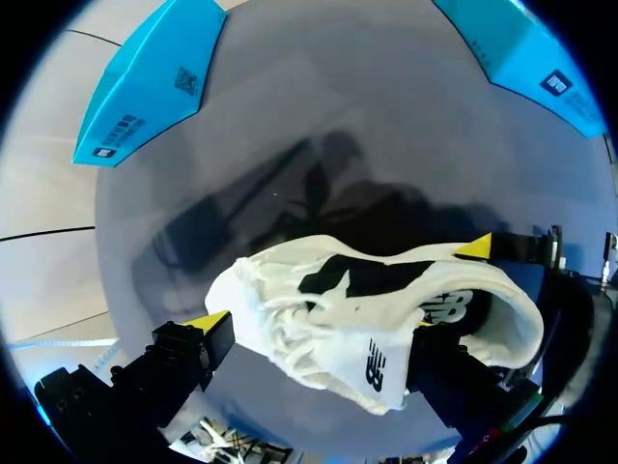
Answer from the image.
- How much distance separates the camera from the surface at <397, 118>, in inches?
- Around 6.5 inches.
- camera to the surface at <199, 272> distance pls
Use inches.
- Looks like 9.8 inches.
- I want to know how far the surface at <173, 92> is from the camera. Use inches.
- Maybe 6.9 inches.
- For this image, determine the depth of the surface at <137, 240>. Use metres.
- 0.296 metres.
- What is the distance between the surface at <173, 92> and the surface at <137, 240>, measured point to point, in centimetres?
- About 27.7 centimetres apart.
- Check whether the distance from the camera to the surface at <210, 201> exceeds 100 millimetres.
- Yes
